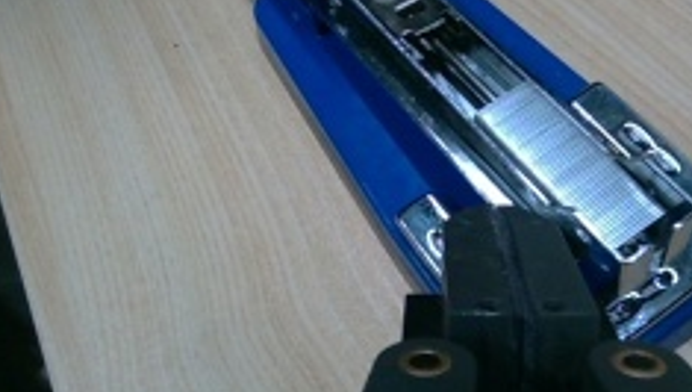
Q: does the stapler at (x=407, y=86) exceed 10 centimeters in distance from the camera
A: yep
Q: Need depth of pixel (x=287, y=319) from the camera. Use centimeters.
A: about 14 centimeters
Q: What is the direct line distance between the stapler at (x=407, y=86) and pixel (x=222, y=305), in centimeters?
A: about 6 centimeters
Q: Estimate the distance between the camera and pixel (x=578, y=4). Use centimeters.
A: about 16 centimeters
Q: What's the straight distance from pixel (x=528, y=42) over to pixel (x=287, y=319), in centimeters?
A: about 8 centimeters
